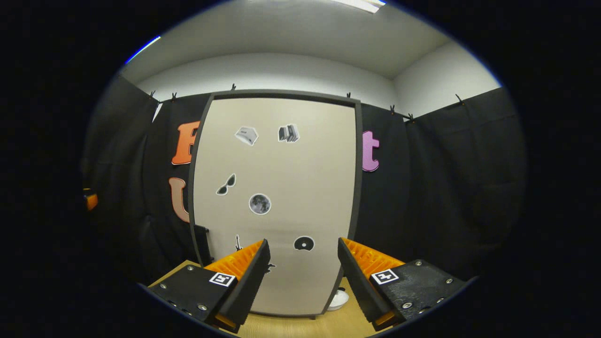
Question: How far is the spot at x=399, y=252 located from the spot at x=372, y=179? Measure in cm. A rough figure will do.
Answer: around 74 cm

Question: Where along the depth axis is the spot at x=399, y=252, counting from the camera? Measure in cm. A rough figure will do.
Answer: around 82 cm

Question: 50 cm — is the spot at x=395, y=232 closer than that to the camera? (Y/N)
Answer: N

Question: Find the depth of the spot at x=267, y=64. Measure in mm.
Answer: around 1099 mm

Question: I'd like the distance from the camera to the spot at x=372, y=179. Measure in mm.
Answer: around 827 mm

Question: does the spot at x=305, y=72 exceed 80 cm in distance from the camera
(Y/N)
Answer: Y

